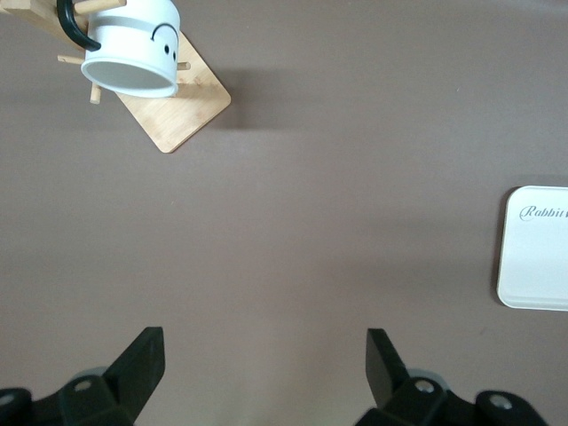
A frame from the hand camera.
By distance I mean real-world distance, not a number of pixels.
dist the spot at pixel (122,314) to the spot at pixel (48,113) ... 407mm
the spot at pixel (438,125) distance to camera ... 599mm
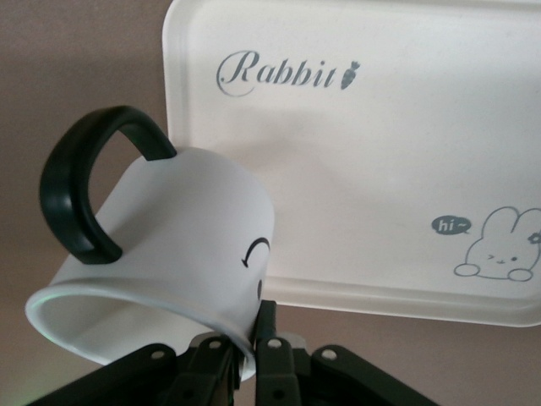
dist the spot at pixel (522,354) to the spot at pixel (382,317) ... 132mm
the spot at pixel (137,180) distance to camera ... 141mm
